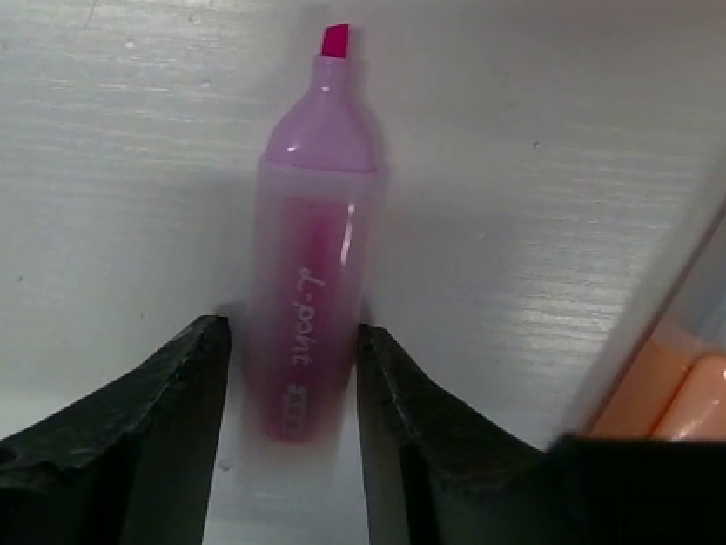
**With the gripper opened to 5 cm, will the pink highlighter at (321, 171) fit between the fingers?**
Yes.

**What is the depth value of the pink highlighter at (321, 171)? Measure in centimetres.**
13.1 cm.

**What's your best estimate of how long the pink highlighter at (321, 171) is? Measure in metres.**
0.087 m.

